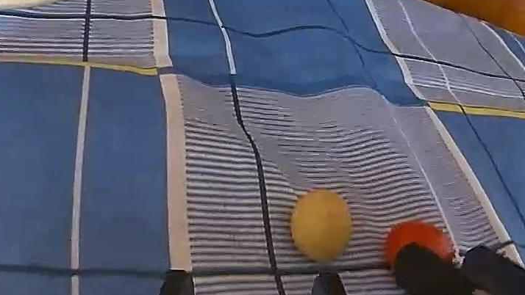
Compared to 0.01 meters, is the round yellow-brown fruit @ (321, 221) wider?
Yes.
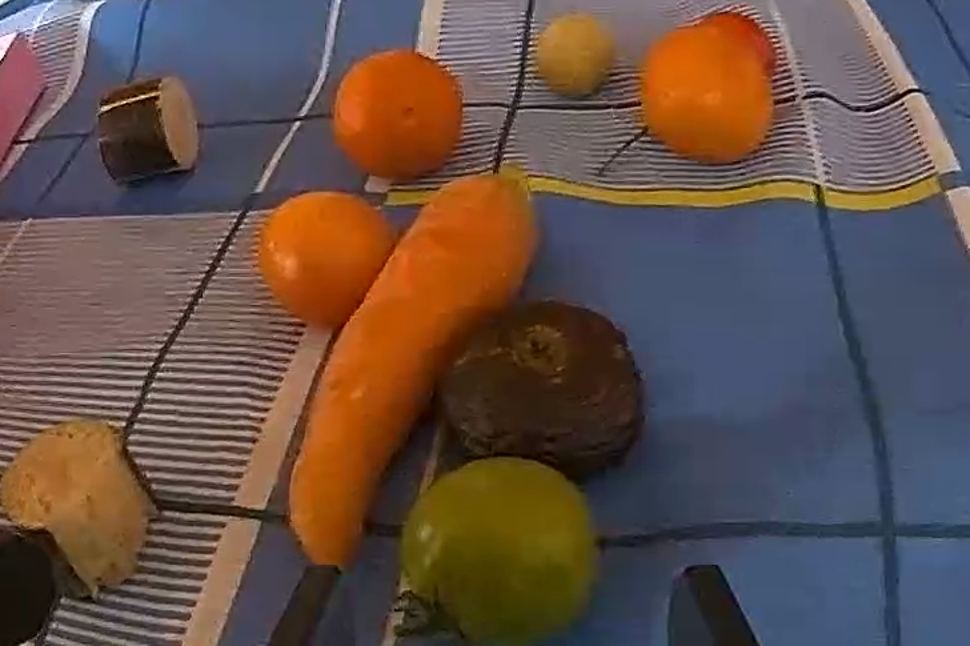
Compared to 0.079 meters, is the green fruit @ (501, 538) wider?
No.
